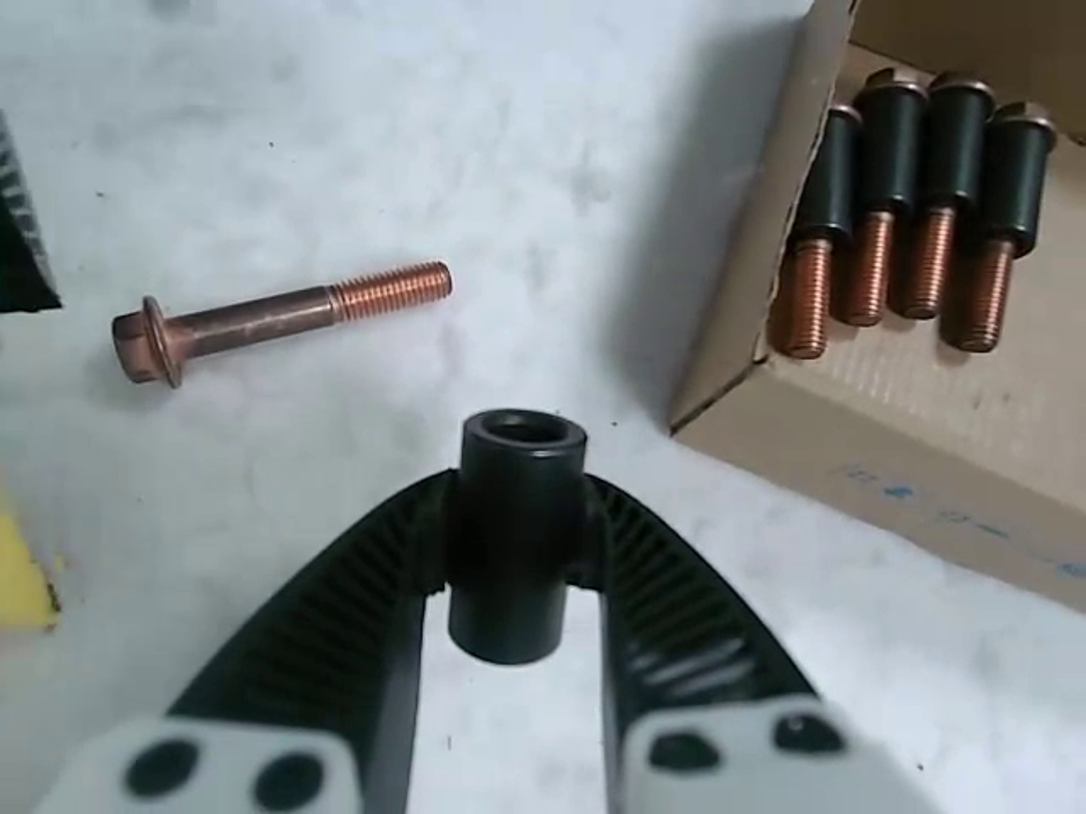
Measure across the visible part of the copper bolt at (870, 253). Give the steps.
Physical span ≈ 3.0 cm
Edge pixels: (859, 324), (878, 210)
Apparent span = √((878 − 859)² + (324 − 210)²) = 116 px
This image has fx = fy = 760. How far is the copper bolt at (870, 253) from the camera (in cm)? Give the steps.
Distance from the camera = focal length × physical span ÷ apparent span = 760 × 3.0 ÷ 116 = 19.7 cm
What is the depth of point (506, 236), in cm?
20.7
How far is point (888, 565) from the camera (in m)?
0.19
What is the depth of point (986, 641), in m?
0.18
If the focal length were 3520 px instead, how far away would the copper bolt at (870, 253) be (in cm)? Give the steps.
Distance from the camera = focal length × physical span ÷ apparent span = 3520 × 3.0 ÷ 116 = 91.0 cm
